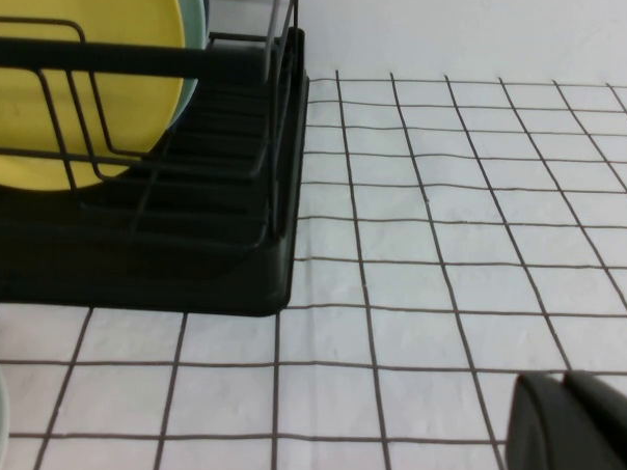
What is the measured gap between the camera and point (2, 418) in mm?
278

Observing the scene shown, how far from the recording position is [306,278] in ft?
1.269

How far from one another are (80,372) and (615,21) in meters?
0.550

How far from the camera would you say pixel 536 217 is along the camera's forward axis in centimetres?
45.3

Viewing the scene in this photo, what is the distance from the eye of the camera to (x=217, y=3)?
1.882 ft

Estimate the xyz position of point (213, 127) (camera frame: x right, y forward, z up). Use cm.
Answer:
(-7.9, 49.4, 8.5)

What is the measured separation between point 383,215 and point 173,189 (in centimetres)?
14.5

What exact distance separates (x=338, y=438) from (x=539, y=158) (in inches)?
12.36

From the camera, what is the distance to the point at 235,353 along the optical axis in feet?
1.114

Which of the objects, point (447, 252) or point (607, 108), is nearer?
point (447, 252)

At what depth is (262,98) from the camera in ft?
1.755

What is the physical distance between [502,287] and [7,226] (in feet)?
0.959

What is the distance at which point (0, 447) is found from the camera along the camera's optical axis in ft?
0.893

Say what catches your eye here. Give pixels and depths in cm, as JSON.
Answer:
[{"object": "rack", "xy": [186, 268], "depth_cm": 35.1}]

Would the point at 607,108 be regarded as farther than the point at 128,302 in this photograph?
Yes

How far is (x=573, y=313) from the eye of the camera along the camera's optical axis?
1.260 feet

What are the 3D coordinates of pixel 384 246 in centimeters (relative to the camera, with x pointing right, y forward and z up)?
(4.7, 41.6, -0.8)
